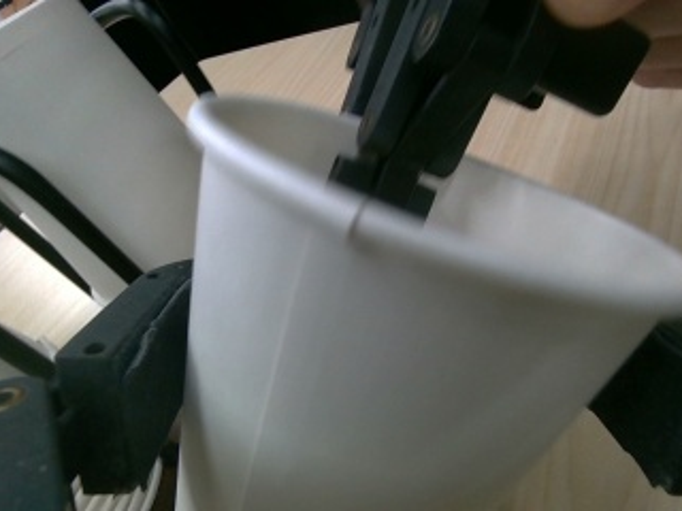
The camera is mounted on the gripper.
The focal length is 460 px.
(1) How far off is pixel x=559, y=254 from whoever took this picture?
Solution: roughly 95 mm
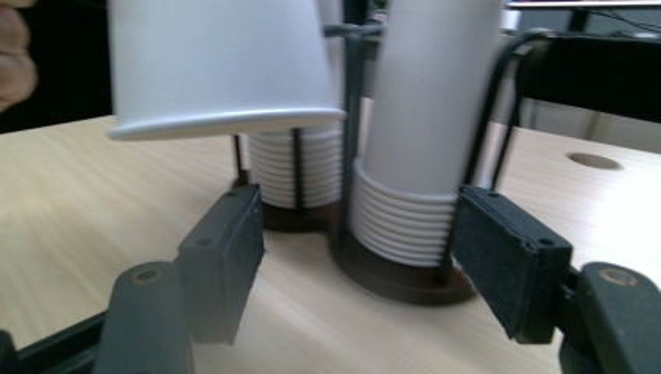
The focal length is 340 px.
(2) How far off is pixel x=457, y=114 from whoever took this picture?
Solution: roughly 155 mm
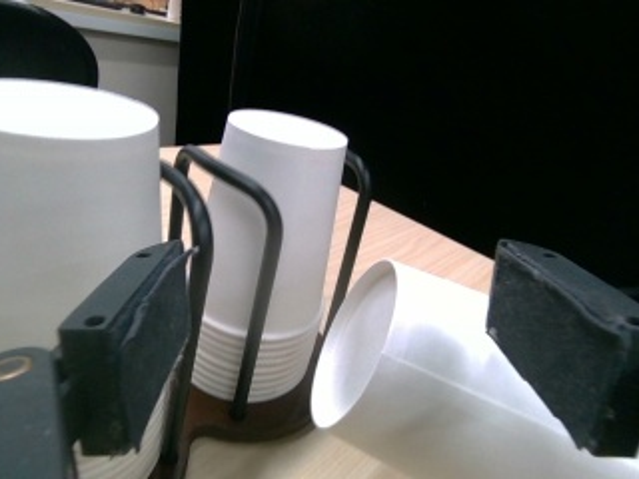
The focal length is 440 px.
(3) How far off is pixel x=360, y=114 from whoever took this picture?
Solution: roughly 1249 mm
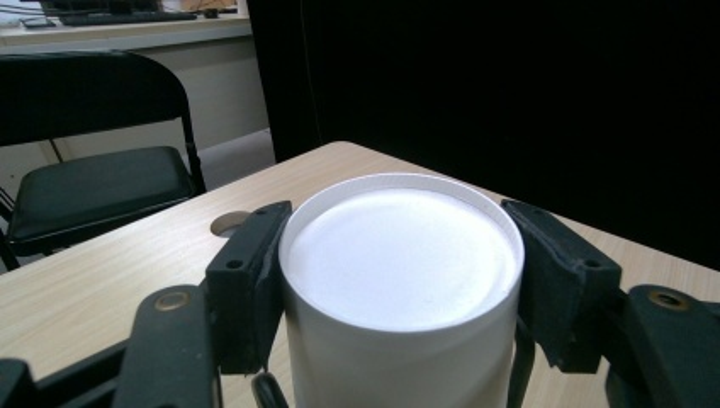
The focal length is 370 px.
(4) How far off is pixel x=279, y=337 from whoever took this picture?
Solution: roughly 273 mm
